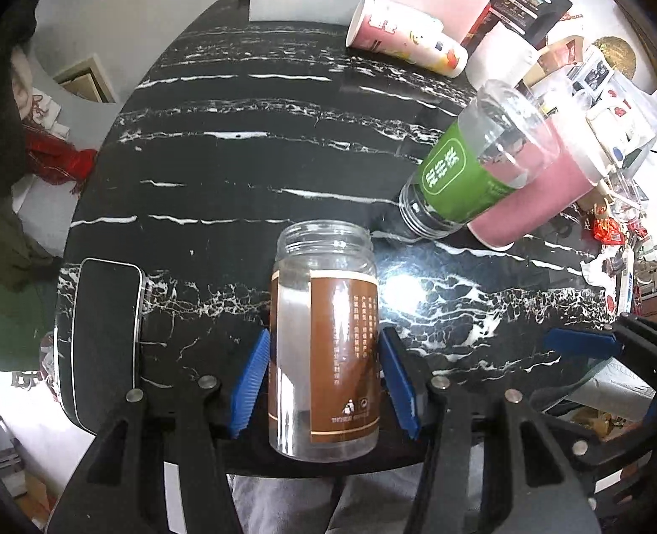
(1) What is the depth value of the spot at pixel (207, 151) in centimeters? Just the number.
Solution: 19.5
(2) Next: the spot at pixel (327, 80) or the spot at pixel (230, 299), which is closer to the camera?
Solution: spot at pixel (230, 299)
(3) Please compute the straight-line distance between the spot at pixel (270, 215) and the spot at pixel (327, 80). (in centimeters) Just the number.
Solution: 18.7
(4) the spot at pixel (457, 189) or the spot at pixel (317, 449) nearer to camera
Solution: spot at pixel (317, 449)
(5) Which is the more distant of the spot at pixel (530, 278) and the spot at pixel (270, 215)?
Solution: spot at pixel (530, 278)
